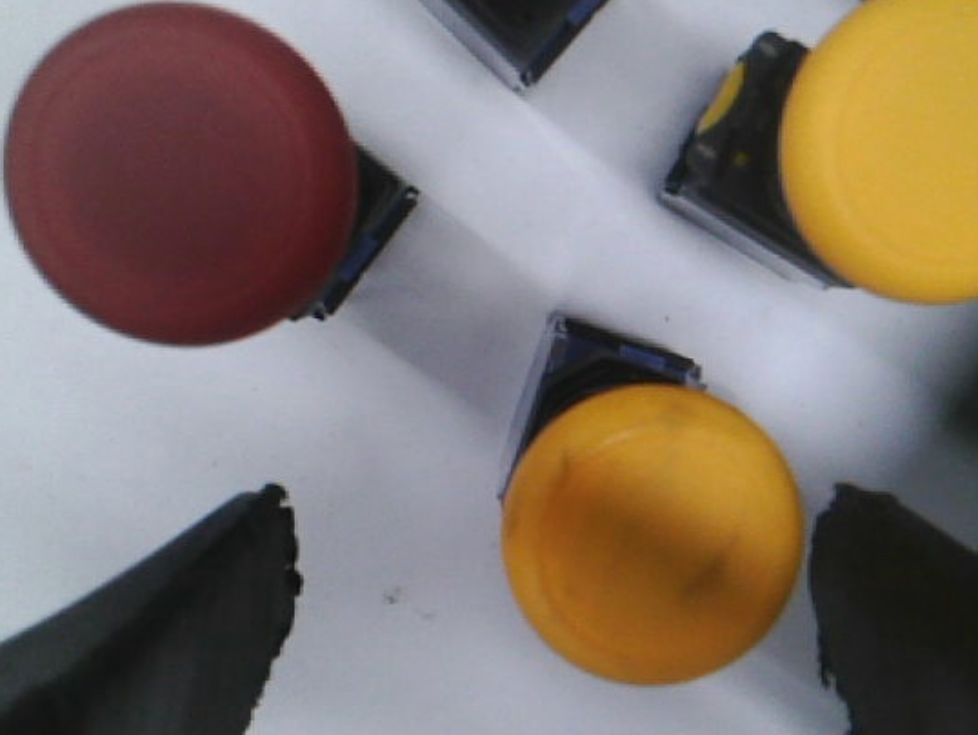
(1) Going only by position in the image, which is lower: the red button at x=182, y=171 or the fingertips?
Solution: the fingertips
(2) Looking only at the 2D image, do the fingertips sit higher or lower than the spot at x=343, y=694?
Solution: higher
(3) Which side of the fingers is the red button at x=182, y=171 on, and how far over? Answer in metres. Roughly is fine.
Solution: 0.04 m to the left
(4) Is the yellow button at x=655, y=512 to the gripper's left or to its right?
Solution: right
